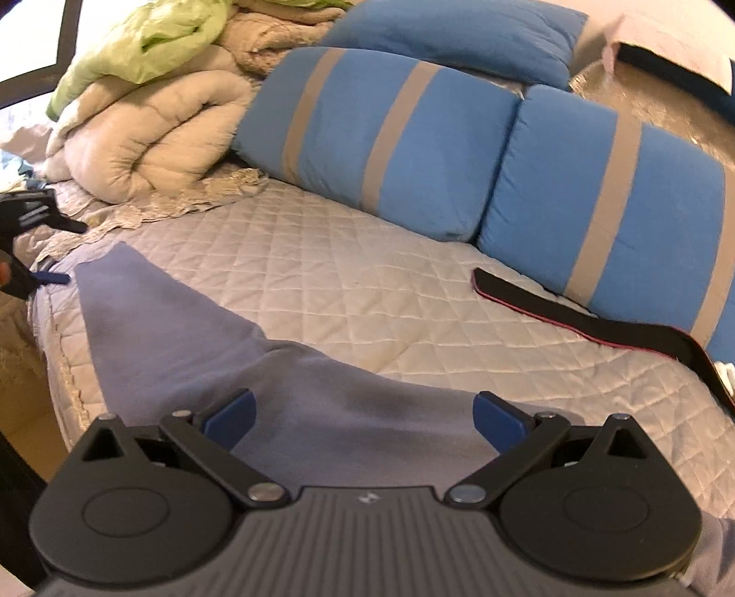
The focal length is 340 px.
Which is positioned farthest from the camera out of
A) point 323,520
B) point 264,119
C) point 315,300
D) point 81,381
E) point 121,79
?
point 264,119

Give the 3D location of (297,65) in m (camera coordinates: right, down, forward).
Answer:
(-0.156, -0.531, 0.637)

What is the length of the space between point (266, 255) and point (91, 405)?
0.998 feet

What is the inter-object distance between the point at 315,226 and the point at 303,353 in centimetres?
36.1

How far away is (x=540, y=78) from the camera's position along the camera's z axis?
484 millimetres

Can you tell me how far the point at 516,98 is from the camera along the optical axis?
1.663 ft

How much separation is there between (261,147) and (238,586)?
785mm

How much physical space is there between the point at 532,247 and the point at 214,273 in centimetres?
45.2

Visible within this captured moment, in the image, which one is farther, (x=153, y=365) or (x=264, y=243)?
(x=264, y=243)

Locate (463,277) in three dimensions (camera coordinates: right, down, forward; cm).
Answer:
(13.5, -3.0, 47.2)

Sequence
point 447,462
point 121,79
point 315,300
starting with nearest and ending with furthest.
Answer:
point 447,462
point 315,300
point 121,79

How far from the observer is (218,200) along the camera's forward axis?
0.61 metres

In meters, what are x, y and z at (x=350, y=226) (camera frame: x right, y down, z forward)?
(-0.030, -0.122, 0.579)

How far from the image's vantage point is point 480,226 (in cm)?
55.0

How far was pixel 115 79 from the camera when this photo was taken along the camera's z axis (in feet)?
1.45

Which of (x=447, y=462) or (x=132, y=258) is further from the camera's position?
(x=132, y=258)

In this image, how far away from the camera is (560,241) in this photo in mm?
448

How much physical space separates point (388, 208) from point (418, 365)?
360 millimetres

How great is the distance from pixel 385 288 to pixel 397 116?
1.142 feet

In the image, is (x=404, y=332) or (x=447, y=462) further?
(x=404, y=332)

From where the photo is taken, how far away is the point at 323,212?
0.62 metres

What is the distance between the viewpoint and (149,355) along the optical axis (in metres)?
0.26

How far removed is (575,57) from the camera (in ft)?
1.62
